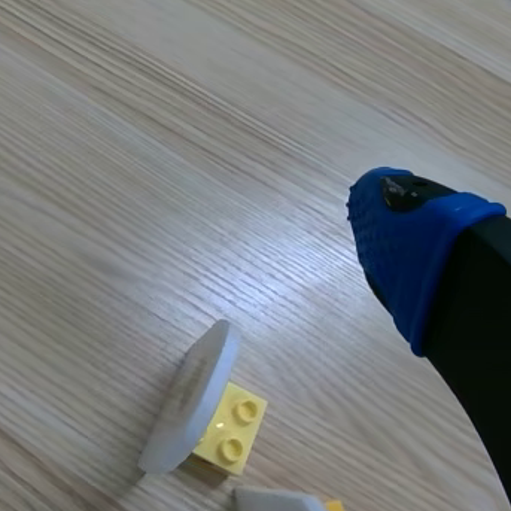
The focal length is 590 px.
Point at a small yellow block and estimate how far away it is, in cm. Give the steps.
Position in the image: (228, 440)
Edge pixels: (214, 467), (251, 394)
Size in pixels = sqrt((251 - 214)^2 + (467 - 394)^2) = 82 px
Real size: about 3.1 cm
Distance from the camera = focal length * real size / size in pixels = 590 * 3.1 / 82 = 22.3 cm
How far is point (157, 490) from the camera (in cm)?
24.4
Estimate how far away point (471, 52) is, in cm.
38.5
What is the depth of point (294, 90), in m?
0.347
